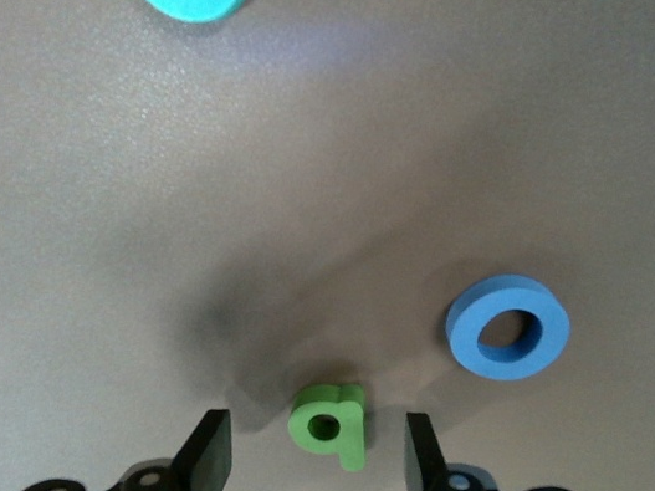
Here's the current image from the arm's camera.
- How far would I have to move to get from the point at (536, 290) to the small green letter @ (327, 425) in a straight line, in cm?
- approx 8.1 cm
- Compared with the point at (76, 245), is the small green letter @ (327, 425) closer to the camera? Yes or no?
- no
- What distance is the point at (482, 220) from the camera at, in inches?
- It's roughly 4.9 in from the lens.
